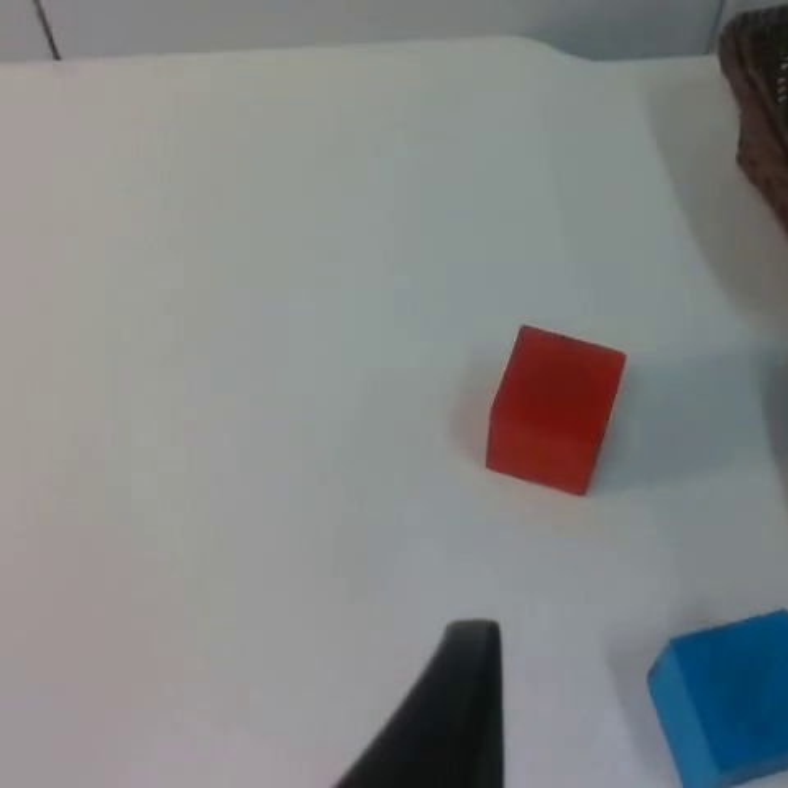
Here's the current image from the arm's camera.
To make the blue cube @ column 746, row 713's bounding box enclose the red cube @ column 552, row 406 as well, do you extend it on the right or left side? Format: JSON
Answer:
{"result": "left"}
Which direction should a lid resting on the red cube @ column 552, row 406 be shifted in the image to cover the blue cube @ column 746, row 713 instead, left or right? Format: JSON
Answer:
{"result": "right"}
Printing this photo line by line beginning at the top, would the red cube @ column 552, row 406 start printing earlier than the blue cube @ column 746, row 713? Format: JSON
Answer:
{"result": "yes"}
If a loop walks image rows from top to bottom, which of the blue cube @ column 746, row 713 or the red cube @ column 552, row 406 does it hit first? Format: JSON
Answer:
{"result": "the red cube"}
